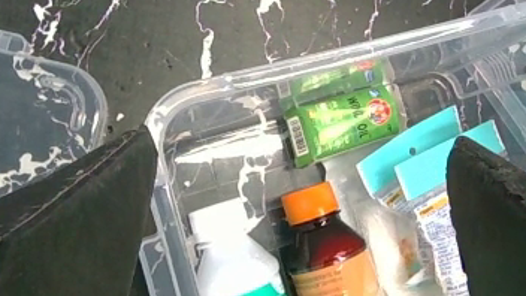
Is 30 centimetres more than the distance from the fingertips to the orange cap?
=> yes
